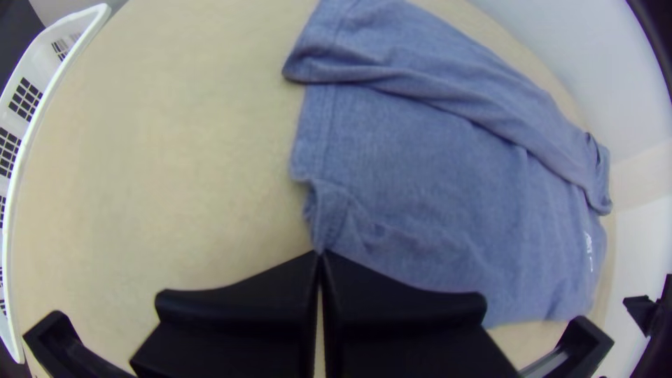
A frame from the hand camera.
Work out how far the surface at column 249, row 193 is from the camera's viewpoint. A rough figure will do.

The camera is 0.14 m from the surface at column 249, row 193.

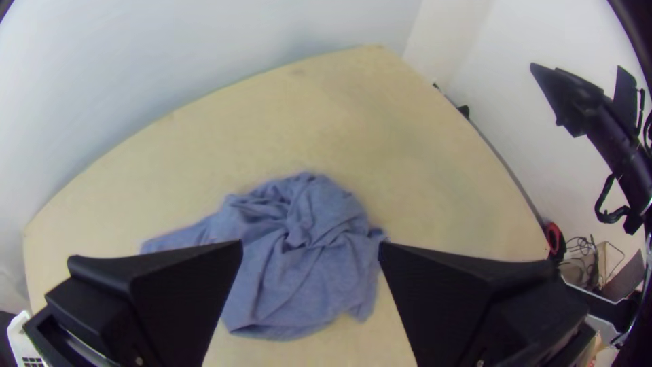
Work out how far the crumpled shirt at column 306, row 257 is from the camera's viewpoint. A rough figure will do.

The camera is 0.29 m from the crumpled shirt at column 306, row 257.

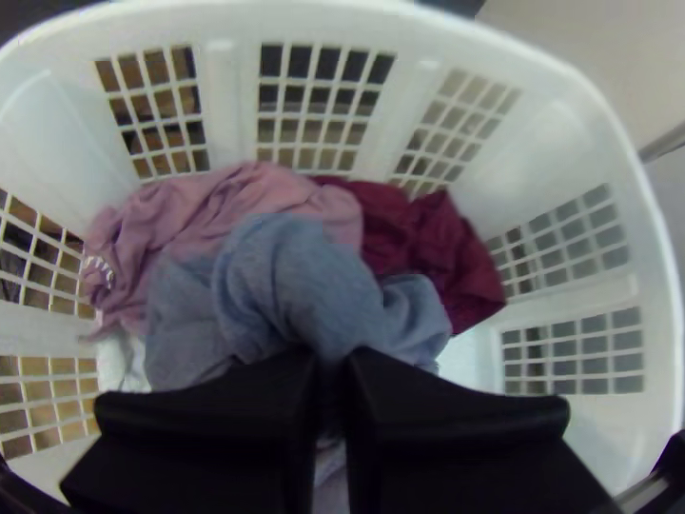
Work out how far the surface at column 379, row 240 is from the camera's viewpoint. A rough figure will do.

The camera is 0.35 m from the surface at column 379, row 240.

